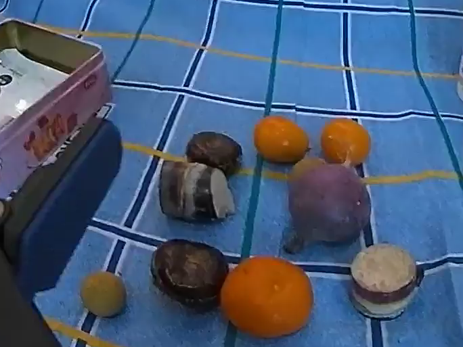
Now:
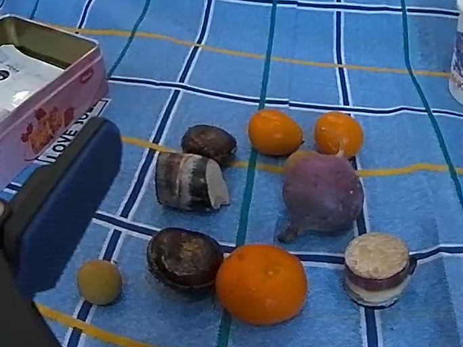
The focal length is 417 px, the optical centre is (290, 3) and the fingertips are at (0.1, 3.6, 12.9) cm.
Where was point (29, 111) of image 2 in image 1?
[32, 118]
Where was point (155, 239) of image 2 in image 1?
[160, 250]
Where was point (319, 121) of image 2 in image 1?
[326, 128]
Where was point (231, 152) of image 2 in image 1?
[236, 160]
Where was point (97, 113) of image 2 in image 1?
[101, 117]
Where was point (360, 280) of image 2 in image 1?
[366, 293]
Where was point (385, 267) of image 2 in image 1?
[392, 280]
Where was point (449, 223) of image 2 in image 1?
[458, 233]
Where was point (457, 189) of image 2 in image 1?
out of view
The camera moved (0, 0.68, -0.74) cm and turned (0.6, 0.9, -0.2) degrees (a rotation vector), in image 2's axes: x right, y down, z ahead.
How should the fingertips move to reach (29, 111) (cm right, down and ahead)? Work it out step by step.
Match in image 1: (32, 118)
Lens distortion: too large to triangulate
Depth by eye ≈ 25.6 cm
Right of the camera ≈ -19.3 cm
Down from the camera ≈ 8.0 cm
Offset = (right, down, depth) - fingertips = (-19.3, 8.0, 25.6) - (0.1, 3.6, 12.9) = (-19.4, 4.4, 12.7) cm
Would closing now pinch that exact spot? no
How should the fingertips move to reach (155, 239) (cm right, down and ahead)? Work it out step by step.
Match in image 1: (160, 250)
Lens distortion: too large to triangulate
Depth by eye ≈ 19.3 cm
Right of the camera ≈ -7.4 cm
Down from the camera ≈ 13.0 cm
Offset = (right, down, depth) - fingertips = (-7.4, 13.0, 19.3) - (0.1, 3.6, 12.9) = (-7.5, 9.4, 6.4) cm
Would closing now pinch that exact spot? no
